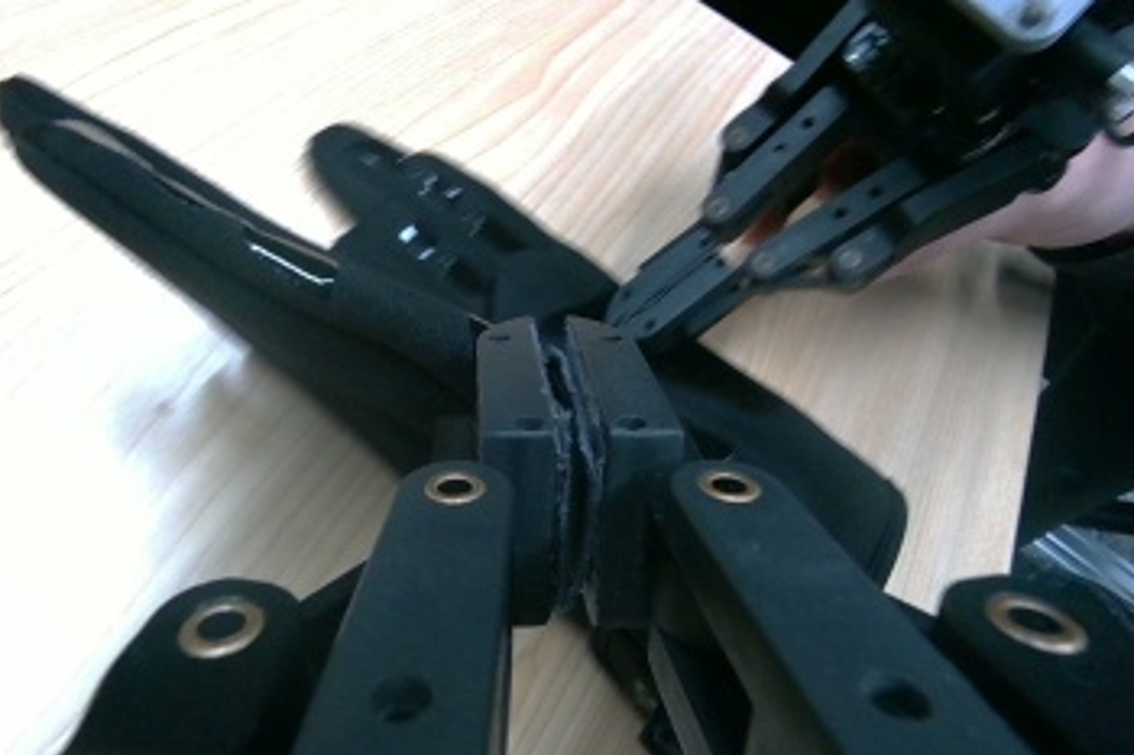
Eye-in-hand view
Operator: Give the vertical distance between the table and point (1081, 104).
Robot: 11.0 centimetres
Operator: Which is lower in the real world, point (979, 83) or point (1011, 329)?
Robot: point (1011, 329)
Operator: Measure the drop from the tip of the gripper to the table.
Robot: 8.6 centimetres
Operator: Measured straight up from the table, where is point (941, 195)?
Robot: 8.4 centimetres
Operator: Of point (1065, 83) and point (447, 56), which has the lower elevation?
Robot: point (447, 56)
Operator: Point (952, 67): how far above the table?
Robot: 10.3 centimetres
